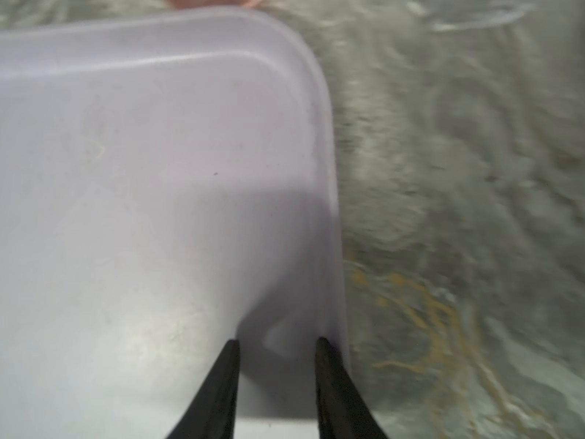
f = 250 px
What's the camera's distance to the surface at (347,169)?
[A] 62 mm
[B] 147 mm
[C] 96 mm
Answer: [C] 96 mm
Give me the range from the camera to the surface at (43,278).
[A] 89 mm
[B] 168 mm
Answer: [A] 89 mm
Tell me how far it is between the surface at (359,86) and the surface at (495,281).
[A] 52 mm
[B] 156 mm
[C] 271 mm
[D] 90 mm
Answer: [D] 90 mm
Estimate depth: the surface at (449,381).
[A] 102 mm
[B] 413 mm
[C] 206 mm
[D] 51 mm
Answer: [A] 102 mm
